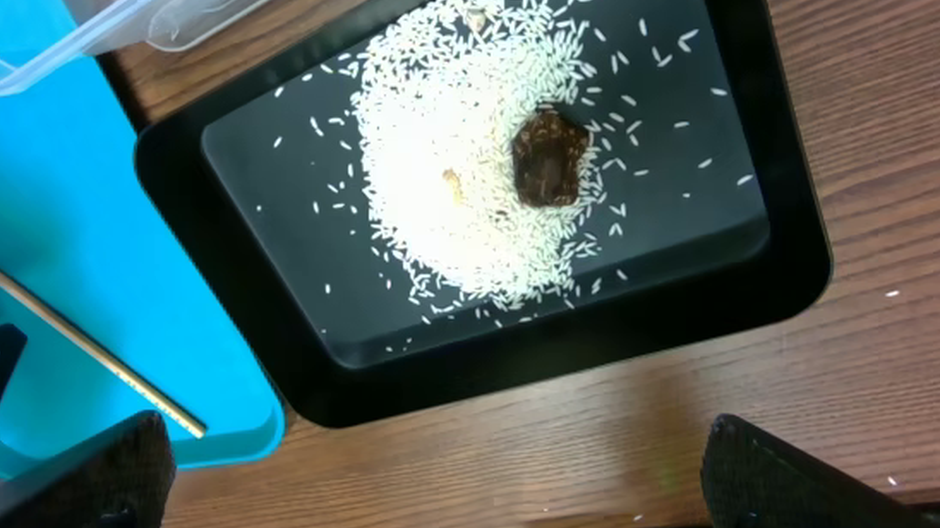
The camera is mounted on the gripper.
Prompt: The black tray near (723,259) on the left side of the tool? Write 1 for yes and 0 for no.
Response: 0

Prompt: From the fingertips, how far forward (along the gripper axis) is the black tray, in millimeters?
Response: Close to 167 mm.

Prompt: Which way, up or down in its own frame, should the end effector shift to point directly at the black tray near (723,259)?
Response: It's down in the gripper's frame.

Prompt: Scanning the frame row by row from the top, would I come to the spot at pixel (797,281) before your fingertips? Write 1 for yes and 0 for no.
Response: 1.

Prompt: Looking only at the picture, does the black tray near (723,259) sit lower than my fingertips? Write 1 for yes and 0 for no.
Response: 0.

